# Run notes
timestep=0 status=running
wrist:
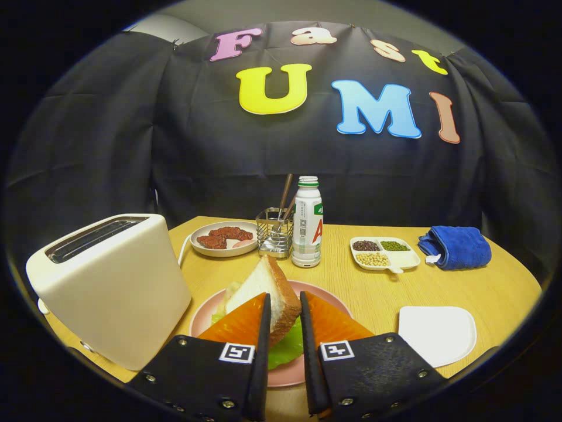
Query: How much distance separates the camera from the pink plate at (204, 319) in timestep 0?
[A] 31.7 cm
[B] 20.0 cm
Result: B
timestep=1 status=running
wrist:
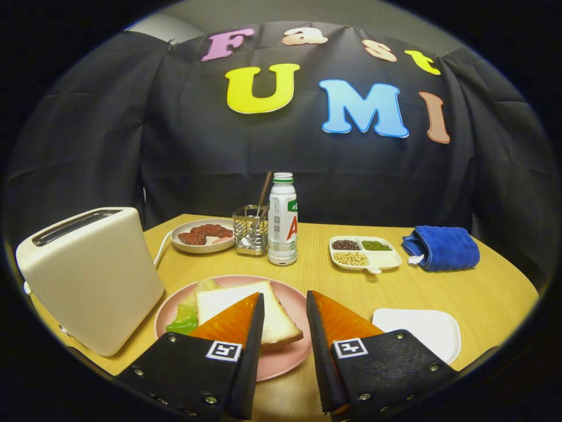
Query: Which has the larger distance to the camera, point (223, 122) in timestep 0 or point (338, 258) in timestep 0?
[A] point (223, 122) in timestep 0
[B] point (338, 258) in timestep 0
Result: A
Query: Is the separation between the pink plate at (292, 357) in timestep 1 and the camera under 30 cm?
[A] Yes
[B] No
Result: A
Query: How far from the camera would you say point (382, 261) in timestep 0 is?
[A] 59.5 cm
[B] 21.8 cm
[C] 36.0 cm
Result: C
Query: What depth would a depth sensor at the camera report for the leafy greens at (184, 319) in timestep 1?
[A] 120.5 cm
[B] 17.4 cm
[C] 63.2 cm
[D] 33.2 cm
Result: B
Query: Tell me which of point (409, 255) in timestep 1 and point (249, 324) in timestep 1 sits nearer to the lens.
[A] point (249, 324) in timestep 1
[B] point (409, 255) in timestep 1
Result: A
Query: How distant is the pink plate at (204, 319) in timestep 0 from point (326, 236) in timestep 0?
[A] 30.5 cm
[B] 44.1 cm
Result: B
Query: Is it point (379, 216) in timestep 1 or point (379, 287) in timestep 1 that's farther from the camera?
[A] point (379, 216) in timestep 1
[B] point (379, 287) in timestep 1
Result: A
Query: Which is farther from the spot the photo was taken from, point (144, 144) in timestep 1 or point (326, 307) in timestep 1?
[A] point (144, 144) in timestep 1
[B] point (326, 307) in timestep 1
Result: A
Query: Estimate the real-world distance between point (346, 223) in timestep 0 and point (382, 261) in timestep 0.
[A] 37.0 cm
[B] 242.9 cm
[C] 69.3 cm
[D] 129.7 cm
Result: A
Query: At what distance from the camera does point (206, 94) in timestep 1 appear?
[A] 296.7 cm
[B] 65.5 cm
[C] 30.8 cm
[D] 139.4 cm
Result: B
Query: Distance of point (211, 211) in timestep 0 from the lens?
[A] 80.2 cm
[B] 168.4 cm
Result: A
